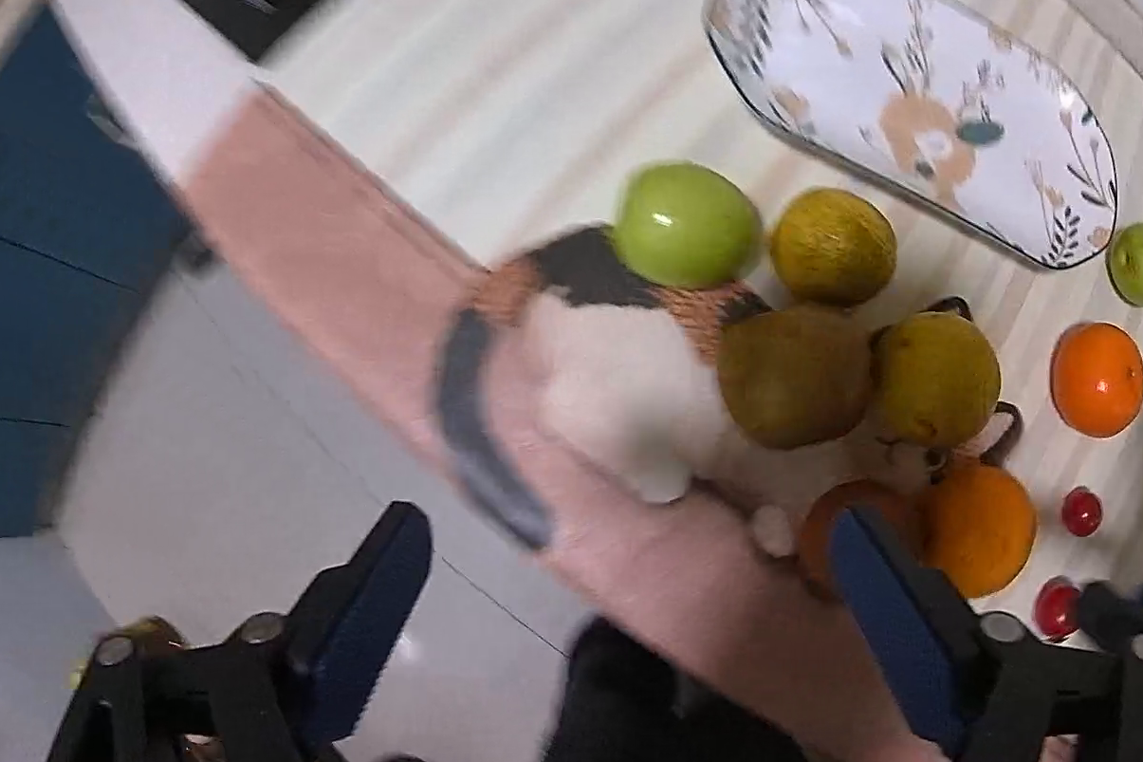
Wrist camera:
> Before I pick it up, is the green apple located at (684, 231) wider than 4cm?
Yes.
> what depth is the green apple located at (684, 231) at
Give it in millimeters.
~252mm.
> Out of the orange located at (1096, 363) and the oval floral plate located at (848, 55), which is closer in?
The orange.
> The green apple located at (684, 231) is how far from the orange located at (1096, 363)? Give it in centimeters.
~24.0cm.
